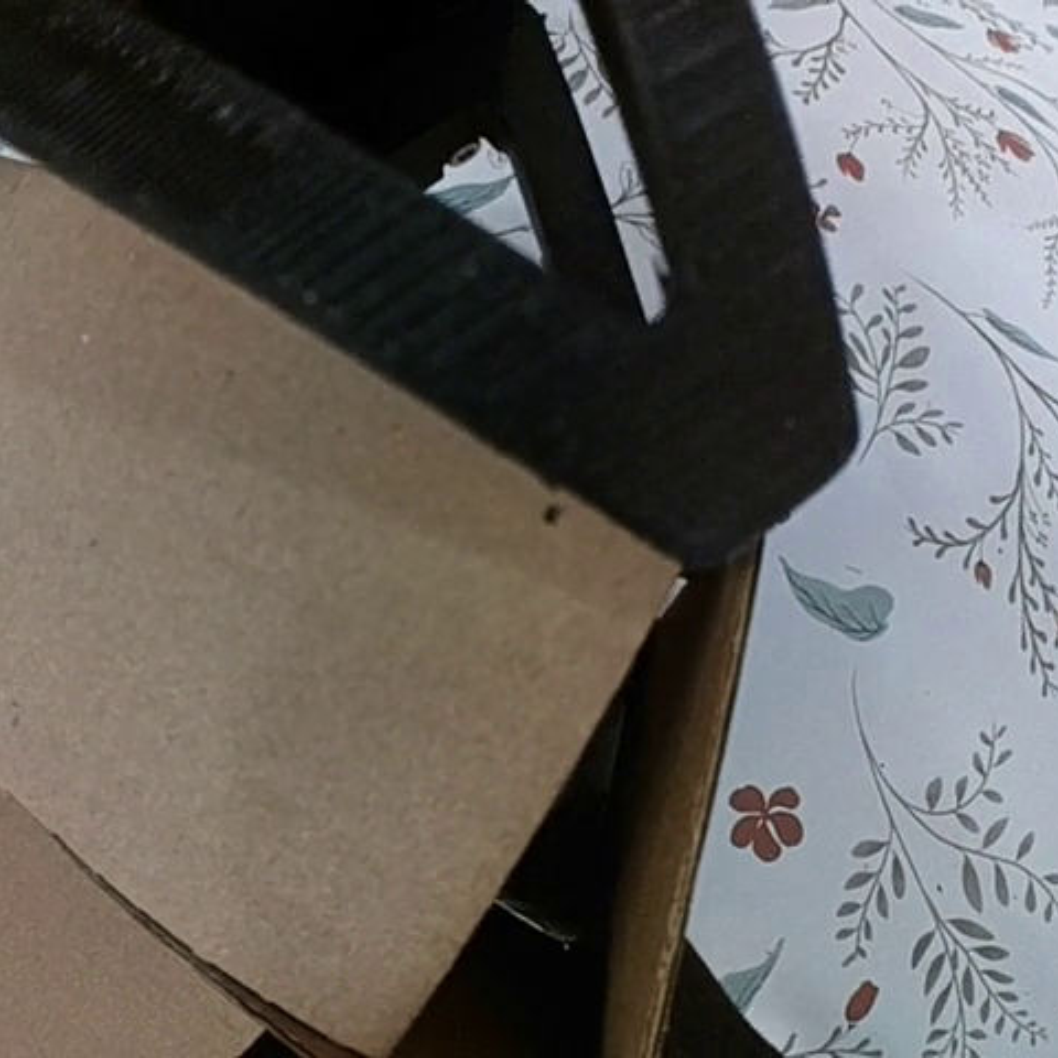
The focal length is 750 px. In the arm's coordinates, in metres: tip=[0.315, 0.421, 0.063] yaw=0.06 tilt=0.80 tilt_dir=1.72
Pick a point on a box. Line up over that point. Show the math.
Box: pixel (265, 660)
Going straight down, the gripper lands at: (501, 912)
Offset right in the image: about -0.014 m
Offset up in the image: about 0.027 m
Image right, in the arm's axes = (cos(yaw), sin(yaw)) = (cos(0.06), sin(0.06)) = (0.998, 0.060)
Image up, in the arm's axes = (-sin(yaw), cos(yaw)) = (-0.060, 0.998)
Move = offset right * image right + offset up * image up = -0.014 * (0.998, 0.060) + 0.027 * (-0.060, 0.998) = (-0.016, 0.026) m
Target = tip + move = (0.315, 0.421) + (-0.016, 0.026) = (0.299, 0.447) m
Length of the move = sqrt((-0.016)^2 + 0.026^2) = 0.031 m
Lined up before the move (within 0.02 m)? 0.031 >= 0.02, so no
